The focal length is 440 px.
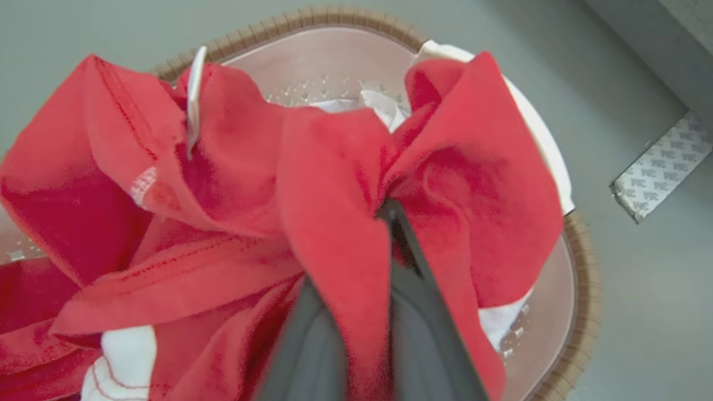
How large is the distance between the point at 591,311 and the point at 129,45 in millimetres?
433

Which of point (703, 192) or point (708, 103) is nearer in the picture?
point (708, 103)

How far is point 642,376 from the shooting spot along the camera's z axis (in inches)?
13.82

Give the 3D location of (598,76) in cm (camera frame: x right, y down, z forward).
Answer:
(24.4, -12.5, 42.9)

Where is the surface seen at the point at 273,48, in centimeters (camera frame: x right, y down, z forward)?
(-4.8, -8.8, 24.8)

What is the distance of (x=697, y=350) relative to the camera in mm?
359

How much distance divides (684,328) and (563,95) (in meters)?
0.231

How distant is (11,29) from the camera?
0.404m

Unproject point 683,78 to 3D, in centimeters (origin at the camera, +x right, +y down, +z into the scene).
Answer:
(27.3, -10.2, 35.0)

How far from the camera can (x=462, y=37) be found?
43.3 centimetres

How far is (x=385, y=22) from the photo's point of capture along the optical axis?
0.241m

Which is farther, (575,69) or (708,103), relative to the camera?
(575,69)

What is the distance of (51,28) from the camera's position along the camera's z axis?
0.407 meters

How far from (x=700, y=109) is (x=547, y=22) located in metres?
0.167

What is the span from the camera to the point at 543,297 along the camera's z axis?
0.225 metres

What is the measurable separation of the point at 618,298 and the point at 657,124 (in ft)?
0.587

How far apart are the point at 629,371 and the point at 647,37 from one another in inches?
10.86

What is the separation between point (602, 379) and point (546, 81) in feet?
0.889

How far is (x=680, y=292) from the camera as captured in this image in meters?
0.372

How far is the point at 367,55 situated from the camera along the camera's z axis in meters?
0.262
